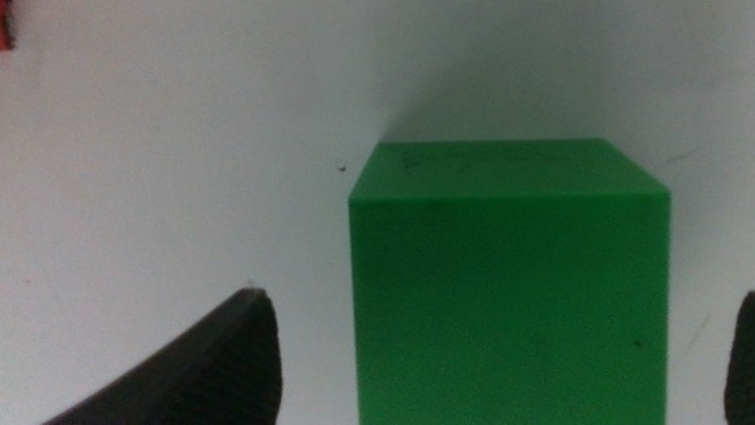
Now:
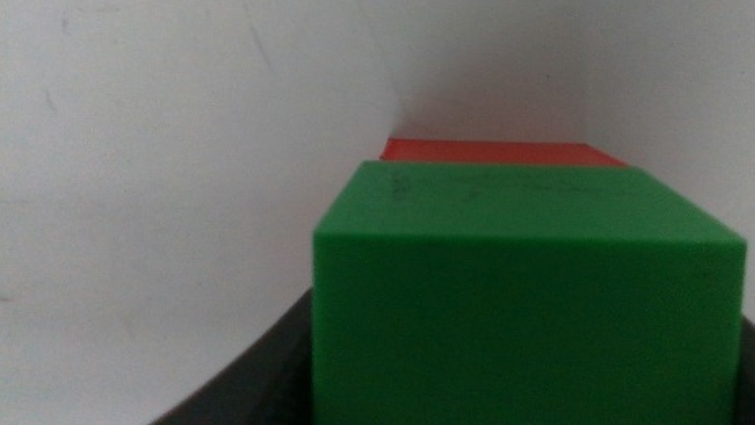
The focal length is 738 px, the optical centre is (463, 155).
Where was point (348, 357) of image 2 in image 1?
moved
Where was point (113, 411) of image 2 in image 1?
out of view
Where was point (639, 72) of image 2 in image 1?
out of view
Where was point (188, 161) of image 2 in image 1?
out of view
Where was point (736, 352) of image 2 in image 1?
on the gripper
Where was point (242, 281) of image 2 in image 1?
out of view
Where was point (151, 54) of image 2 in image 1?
out of view
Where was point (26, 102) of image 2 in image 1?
out of view
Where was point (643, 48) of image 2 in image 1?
out of view
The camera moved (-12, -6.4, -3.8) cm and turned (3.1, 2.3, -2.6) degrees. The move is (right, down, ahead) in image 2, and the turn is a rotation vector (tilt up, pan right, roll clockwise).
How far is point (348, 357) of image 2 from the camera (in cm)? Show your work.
In image 1: it moved, so can't triangulate
Estimated depth ~ 8.9 cm
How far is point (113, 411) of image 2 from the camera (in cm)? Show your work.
In image 1: out of view, so can't triangulate
Estimated depth ~ 18.3 cm
